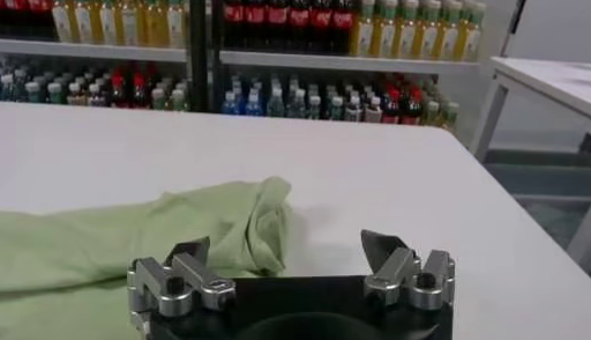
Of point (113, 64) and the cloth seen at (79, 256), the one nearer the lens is the cloth seen at (79, 256).
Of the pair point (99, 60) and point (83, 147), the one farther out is point (99, 60).
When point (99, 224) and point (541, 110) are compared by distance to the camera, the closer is point (99, 224).
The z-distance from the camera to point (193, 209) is 37.9 cm.
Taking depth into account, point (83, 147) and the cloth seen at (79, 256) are 20.7 cm apart.
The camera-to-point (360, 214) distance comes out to 40.9 cm.
